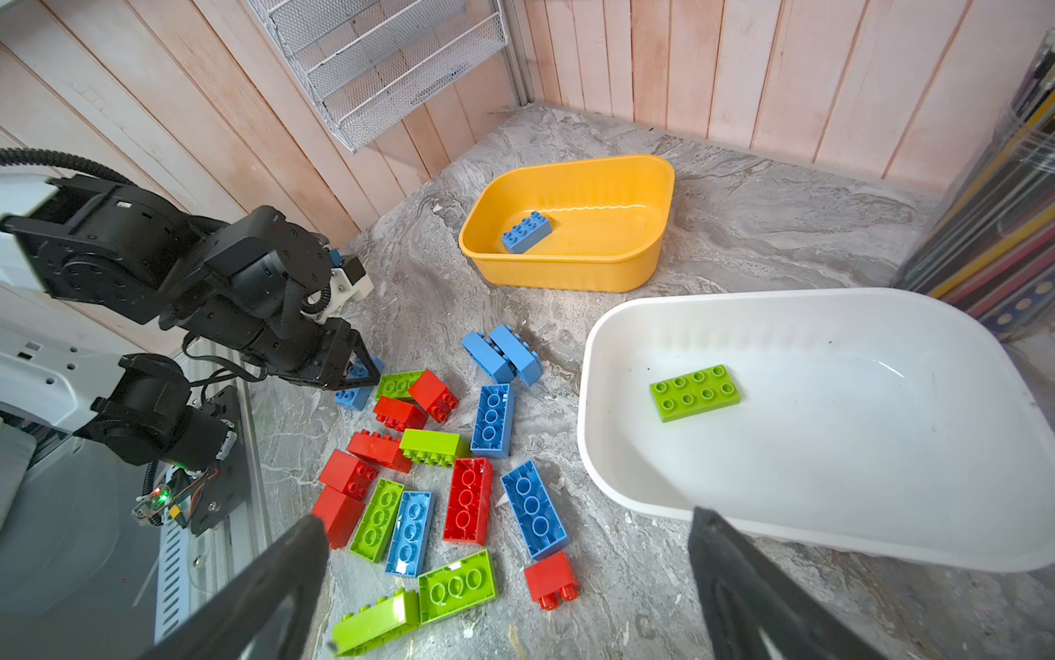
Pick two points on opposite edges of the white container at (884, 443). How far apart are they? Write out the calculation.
Physical size ≈ 17.1 cm
Edge pixels: (808, 543), (842, 289)
Apparent size = √((842 − 808)² + (543 − 289)²) = 256 px
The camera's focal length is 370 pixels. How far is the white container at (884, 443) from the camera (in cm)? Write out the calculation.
Depth = focal length × physical size ÷ apparent size = 370 × 17.1 ÷ 256 = 24.7 cm
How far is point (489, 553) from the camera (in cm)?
29.7
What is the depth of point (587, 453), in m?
0.263
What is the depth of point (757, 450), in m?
0.282
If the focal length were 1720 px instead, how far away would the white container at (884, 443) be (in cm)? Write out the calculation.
Depth = focal length × physical size ÷ apparent size = 1720 × 17.1 ÷ 256 = 114.9 cm
